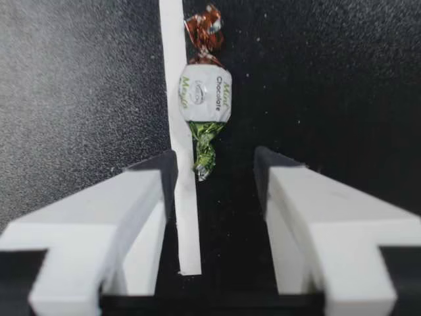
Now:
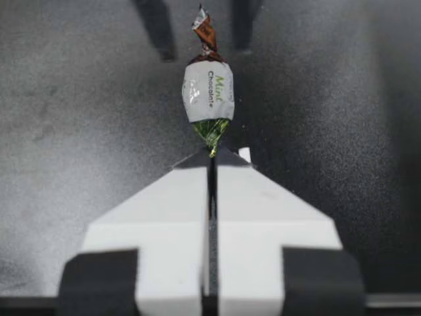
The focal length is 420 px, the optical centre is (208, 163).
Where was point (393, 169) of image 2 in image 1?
out of view
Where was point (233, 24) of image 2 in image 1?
out of view
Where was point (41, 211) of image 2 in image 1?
out of view
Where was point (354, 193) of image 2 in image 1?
[396, 47]
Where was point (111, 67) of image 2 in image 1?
out of view
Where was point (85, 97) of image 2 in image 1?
out of view
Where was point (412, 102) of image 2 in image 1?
out of view
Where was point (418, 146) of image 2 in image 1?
out of view
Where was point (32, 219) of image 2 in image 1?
out of view
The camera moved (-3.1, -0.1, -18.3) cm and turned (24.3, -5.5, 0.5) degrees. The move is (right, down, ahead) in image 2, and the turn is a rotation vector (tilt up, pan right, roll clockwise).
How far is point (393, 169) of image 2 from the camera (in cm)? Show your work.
Same point in image 1: out of view, so can't triangulate
Estimated depth ≈ 34.5 cm
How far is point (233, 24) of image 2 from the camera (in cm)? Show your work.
Same point in image 1: out of view, so can't triangulate
Estimated depth ≈ 41.2 cm
